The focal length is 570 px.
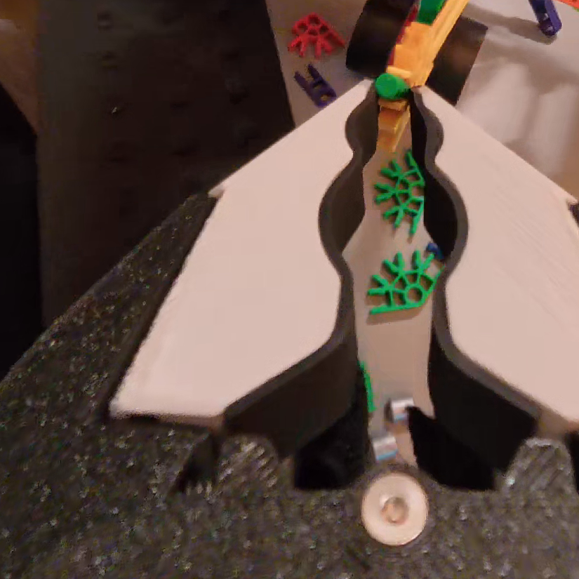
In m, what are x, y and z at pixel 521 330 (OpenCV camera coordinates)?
(0.030, 0.005, 0.072)

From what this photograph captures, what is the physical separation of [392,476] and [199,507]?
0.059 ft

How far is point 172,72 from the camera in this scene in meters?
0.240

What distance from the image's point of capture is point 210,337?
0.078 metres

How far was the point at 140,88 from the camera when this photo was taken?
0.238m

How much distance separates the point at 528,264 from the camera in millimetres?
79

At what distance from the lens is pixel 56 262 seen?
0.227m

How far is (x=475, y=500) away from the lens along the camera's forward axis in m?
0.056

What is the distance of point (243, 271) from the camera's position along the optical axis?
0.279ft

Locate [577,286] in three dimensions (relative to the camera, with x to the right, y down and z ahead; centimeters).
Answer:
(4.0, 0.0, 7.5)

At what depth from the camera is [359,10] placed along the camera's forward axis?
26.7 cm

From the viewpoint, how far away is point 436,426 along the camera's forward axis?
227 mm

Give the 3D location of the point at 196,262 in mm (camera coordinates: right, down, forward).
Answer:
(-13, -5, 88)
